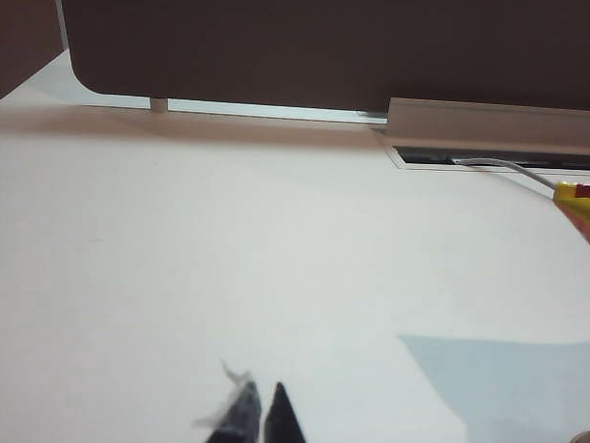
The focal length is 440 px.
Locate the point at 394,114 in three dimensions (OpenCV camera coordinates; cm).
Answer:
(13.9, -15.0, 61.0)

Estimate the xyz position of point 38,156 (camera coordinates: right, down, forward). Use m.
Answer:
(-0.269, -0.068, 0.469)

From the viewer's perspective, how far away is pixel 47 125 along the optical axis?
53.8cm

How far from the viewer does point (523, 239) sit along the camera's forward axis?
1.392 ft

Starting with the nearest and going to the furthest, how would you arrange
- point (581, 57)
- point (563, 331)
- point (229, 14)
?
point (563, 331), point (229, 14), point (581, 57)

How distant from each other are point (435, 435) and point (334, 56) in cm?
48.4

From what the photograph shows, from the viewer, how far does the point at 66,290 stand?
1.013 feet

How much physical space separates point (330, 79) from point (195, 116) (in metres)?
0.194

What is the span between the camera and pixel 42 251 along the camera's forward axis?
1.120ft

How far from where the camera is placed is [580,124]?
2.146ft

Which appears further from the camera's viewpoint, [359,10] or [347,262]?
[359,10]

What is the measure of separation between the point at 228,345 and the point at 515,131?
0.561 metres

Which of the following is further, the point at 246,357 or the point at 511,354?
the point at 511,354

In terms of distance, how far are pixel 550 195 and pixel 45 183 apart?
0.548 meters

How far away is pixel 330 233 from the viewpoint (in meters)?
0.401

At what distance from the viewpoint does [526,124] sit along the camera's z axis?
643mm

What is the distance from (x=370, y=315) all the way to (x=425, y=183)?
0.243m

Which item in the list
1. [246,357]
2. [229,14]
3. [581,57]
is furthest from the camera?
[581,57]

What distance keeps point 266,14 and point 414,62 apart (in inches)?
8.30

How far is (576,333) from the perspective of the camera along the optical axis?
0.319 metres

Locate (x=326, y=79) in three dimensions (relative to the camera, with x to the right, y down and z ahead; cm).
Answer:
(4.4, -19.5, 60.1)

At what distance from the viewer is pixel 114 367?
10.19 inches

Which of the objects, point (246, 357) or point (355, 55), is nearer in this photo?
point (246, 357)
